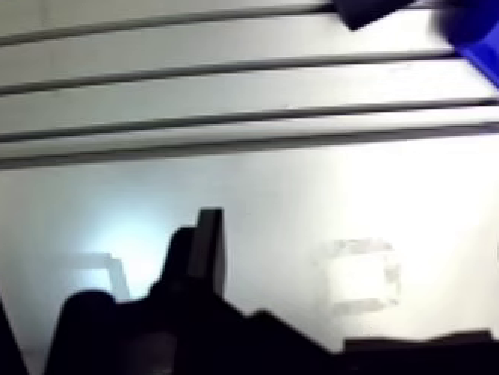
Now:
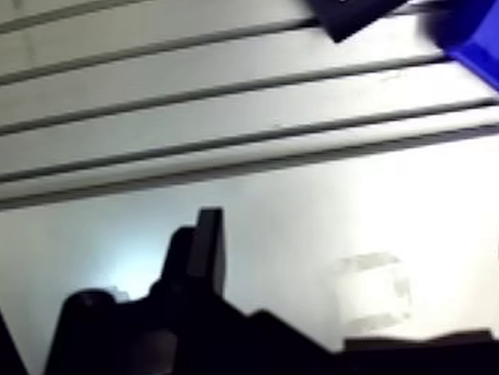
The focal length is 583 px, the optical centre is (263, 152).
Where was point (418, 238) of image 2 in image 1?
[411, 228]
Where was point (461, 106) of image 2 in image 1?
[466, 103]
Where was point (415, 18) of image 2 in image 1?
[429, 13]
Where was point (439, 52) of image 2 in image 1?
[449, 48]
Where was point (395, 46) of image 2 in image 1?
[407, 38]
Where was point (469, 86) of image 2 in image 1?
[475, 84]
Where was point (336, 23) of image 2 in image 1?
[353, 11]
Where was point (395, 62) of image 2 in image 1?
[406, 54]
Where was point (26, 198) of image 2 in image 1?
[27, 160]
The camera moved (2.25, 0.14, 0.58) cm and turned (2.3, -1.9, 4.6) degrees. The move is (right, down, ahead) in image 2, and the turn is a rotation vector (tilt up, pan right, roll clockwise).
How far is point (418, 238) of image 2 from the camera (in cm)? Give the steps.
Same point in image 1: (411, 228)
Lens distortion: small
Corrected for the turn = (411, 228) rotated by (-2.3, 1.9, -4.6) degrees = (439, 240)
Disparity in x = 439 - 418 = 21 px
Pixels from centre = 439 - 263 = 176 px
Depth = (focal length * move right - pixels from centre * move ahead) / disparity = (583 * 2.25 - 176 * 0.58) / 21 = (1311.75 - 102.08) / 21 = 1209.67 / 21 = 57.6 cm
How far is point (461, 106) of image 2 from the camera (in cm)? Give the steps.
Same point in image 1: (466, 103)
Lens distortion: too large to triangulate
Depth by eye: about 54.9 cm
